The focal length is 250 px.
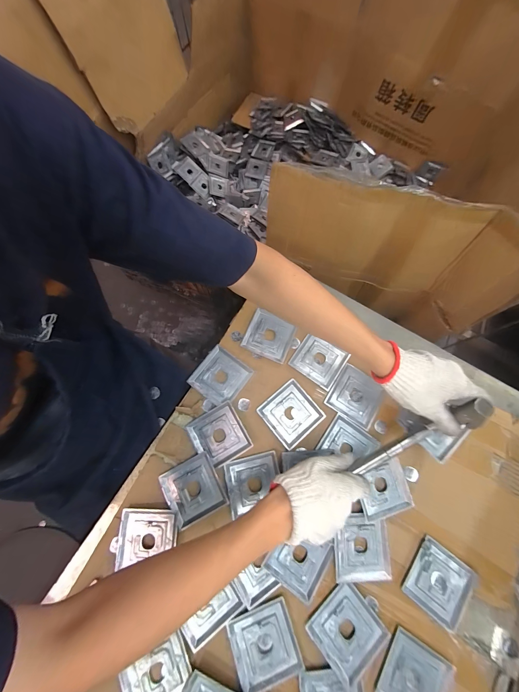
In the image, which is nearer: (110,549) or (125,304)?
(110,549)

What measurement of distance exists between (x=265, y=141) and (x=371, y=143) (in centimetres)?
47.4

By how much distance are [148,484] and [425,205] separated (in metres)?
0.690

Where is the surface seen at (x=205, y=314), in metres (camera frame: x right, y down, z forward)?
(-0.265, -0.163, 1.269)

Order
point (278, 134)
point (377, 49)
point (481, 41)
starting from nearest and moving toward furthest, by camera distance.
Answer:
1. point (481, 41)
2. point (377, 49)
3. point (278, 134)

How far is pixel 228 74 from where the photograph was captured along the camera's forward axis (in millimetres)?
1202

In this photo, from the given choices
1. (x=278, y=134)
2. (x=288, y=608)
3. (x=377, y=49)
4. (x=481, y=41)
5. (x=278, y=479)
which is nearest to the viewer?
(x=278, y=479)

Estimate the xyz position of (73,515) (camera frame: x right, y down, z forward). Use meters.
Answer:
(-0.316, 0.288, 0.457)

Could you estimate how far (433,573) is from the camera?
15.95 inches

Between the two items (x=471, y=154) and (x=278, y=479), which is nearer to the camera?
(x=278, y=479)

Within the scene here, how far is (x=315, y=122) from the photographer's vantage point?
1.045 meters

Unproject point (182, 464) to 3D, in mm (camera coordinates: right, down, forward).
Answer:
(-128, 198, 441)

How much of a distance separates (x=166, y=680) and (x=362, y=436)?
0.438 meters

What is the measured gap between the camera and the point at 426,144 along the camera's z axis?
951mm

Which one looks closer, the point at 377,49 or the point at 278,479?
the point at 278,479

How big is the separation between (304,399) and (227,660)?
0.380 m

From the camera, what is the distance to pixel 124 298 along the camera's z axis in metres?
1.272

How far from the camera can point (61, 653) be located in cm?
22.8

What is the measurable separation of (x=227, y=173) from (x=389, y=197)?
0.920m

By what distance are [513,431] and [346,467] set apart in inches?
13.69

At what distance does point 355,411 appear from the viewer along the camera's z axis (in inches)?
18.32

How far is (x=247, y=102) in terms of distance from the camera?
117.9 cm

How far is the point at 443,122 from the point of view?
2.854 ft
